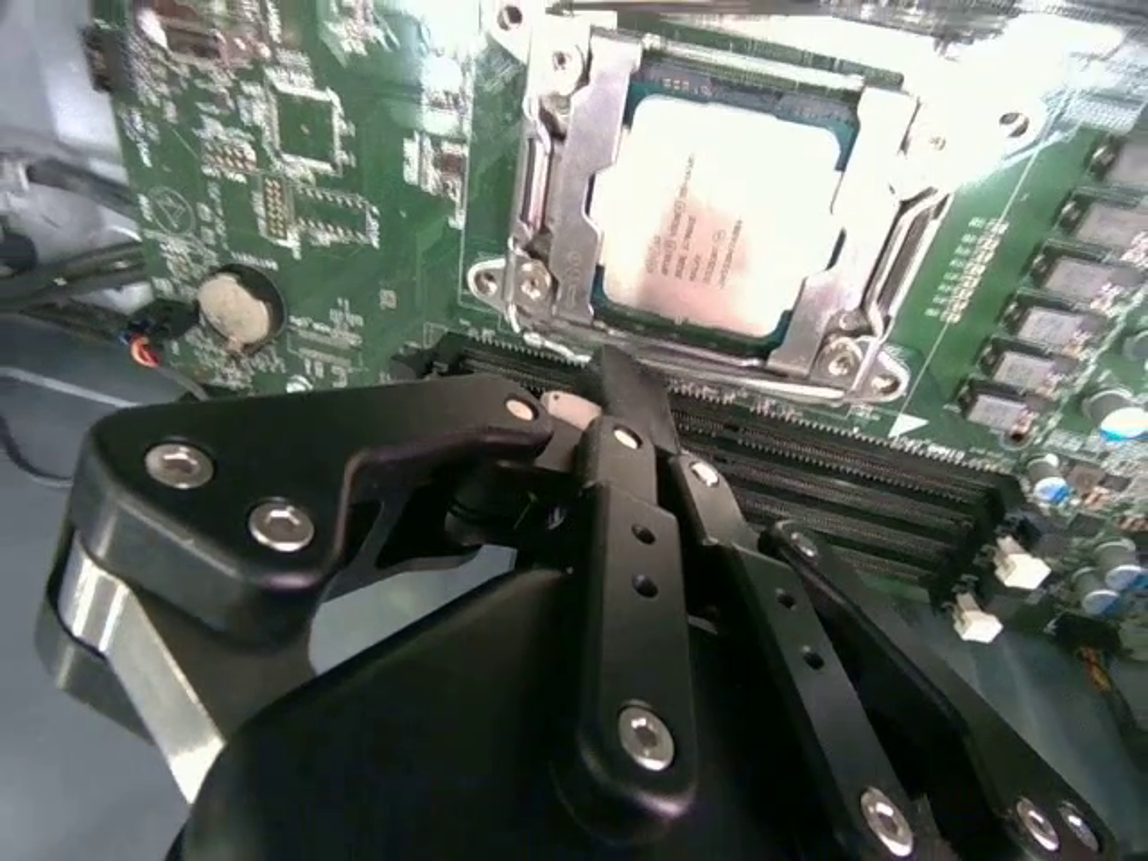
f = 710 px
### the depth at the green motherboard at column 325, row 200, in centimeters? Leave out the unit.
17

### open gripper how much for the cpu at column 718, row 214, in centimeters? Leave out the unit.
5

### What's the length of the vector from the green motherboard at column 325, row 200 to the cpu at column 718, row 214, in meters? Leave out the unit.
0.09

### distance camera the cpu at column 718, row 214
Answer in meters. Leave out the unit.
0.14

